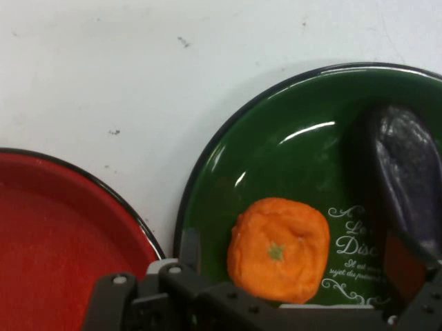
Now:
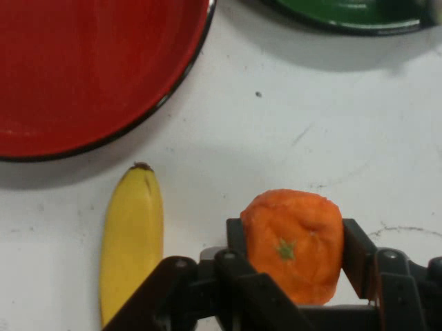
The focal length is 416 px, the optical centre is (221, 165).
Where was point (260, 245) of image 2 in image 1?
moved
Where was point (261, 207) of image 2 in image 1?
moved
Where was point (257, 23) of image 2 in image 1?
out of view
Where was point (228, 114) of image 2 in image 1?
out of view
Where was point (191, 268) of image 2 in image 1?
on the gripper
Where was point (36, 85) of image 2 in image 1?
out of view
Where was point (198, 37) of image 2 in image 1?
out of view
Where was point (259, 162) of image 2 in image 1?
out of view
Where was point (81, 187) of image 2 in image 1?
out of view
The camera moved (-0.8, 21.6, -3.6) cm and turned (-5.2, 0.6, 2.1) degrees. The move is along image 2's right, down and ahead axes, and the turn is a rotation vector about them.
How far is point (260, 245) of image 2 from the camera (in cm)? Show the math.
Match in image 1: it moved, so can't triangulate
Estimated depth ≈ 16.1 cm
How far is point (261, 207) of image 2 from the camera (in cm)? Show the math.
Match in image 1: it moved, so can't triangulate
Estimated depth ≈ 16.9 cm
